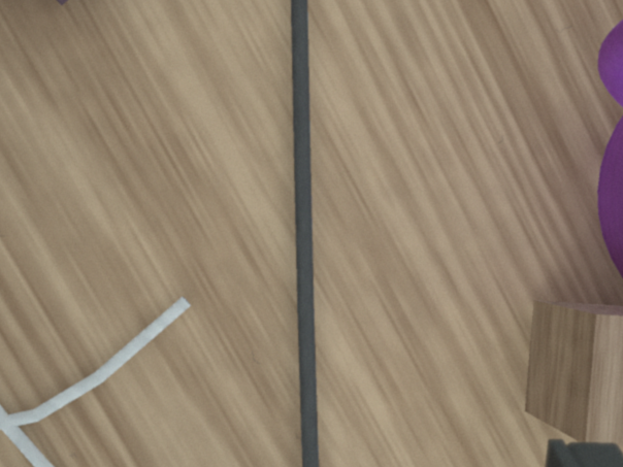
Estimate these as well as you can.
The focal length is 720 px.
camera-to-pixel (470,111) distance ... 232 millimetres
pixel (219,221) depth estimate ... 219 millimetres
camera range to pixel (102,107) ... 213 millimetres
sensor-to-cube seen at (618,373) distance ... 202 millimetres
